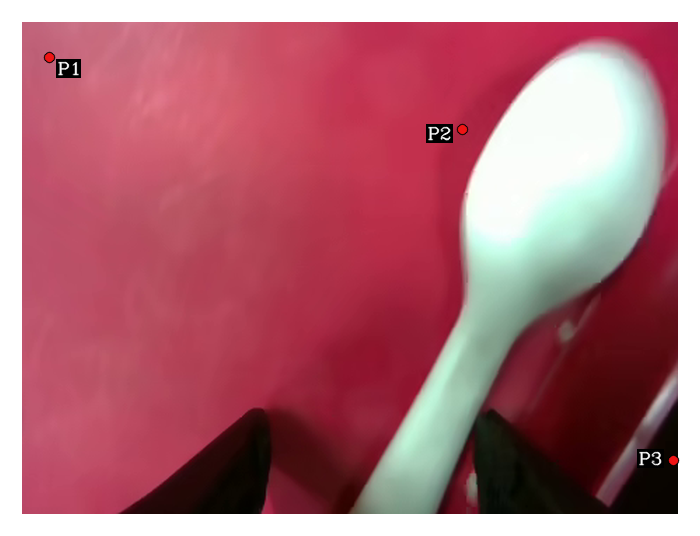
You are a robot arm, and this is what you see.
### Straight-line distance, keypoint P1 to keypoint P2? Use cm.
8.4

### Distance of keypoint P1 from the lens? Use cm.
9.3

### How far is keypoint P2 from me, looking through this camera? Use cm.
9.0

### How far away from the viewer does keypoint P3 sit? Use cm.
9.7

